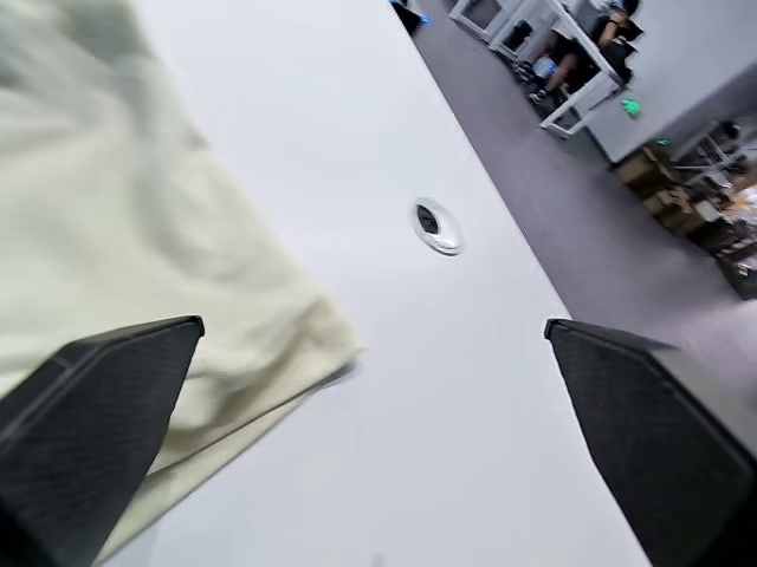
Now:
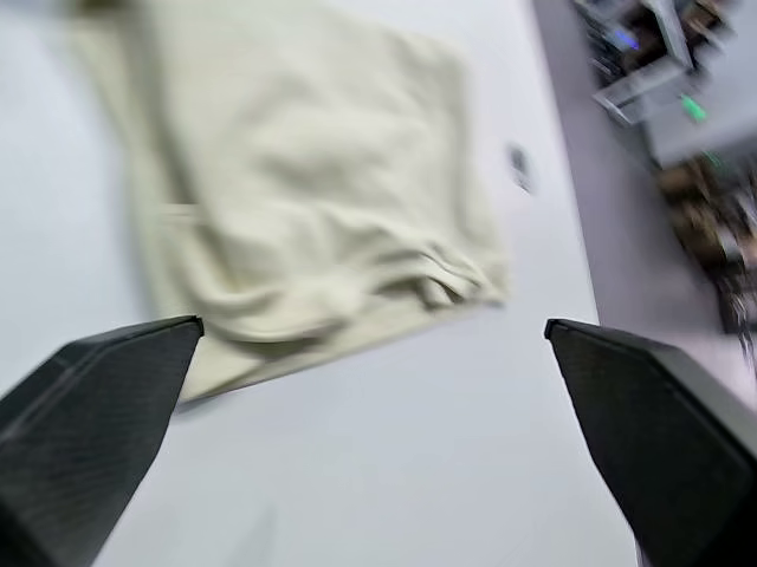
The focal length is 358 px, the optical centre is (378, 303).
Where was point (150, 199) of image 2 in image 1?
out of view
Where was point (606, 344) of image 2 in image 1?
on the gripper
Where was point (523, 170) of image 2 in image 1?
[437, 230]
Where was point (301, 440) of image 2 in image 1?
out of view
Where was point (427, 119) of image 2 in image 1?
[224, 212]
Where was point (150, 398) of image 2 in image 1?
on the gripper
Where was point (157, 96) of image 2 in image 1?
out of view
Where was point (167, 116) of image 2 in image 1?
out of view
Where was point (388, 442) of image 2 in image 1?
out of view
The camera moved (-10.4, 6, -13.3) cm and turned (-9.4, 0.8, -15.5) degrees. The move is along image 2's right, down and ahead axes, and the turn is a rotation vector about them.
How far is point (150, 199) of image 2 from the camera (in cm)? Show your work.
Match in image 1: out of view, so can't triangulate
Depth by eye ≈ 15.2 cm
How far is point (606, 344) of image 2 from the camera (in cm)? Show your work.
Match in image 1: it moves with the camera, so can't triangulate
Depth by eye ≈ 7.3 cm
